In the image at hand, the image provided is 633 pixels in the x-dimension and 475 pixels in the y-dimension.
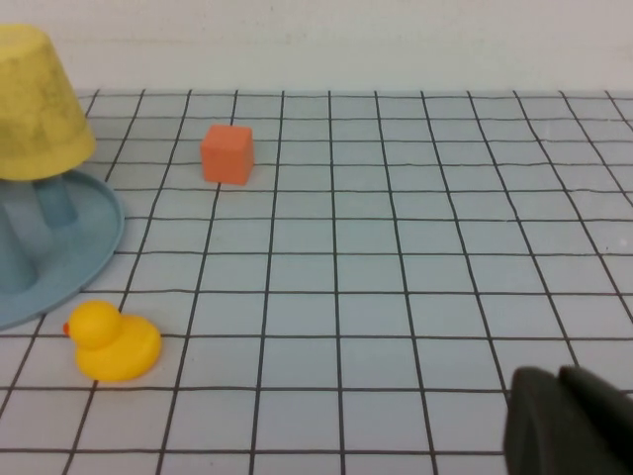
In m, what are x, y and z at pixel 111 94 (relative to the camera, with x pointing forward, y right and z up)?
(0.606, -0.199, 0.151)

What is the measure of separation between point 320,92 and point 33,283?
13.45 inches

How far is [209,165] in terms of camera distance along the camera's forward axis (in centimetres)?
49.0

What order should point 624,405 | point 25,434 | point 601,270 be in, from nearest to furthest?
point 624,405, point 25,434, point 601,270

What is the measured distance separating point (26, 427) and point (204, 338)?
0.354 ft

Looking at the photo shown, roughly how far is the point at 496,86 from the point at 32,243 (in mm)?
459

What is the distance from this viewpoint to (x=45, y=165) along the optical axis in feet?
1.306

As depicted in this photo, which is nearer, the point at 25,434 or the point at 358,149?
the point at 25,434

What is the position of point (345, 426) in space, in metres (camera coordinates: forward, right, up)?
(0.331, 0.020, -0.100)

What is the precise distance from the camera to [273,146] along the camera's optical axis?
0.539 m

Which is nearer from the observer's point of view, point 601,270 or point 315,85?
point 601,270

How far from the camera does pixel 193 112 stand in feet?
1.913

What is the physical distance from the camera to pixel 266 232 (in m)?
0.452

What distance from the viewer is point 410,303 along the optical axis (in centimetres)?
39.9

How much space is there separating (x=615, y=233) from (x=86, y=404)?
0.388 meters

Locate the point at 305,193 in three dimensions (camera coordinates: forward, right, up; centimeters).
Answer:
(48.8, -0.3, 4.2)

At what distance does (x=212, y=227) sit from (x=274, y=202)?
56 millimetres

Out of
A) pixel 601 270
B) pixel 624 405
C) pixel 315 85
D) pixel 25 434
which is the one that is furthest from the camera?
pixel 315 85

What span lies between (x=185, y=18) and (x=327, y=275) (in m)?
0.306

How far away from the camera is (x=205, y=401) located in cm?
34.1

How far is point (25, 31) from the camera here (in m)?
0.380

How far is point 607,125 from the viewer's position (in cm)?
57.3

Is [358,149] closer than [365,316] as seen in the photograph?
No
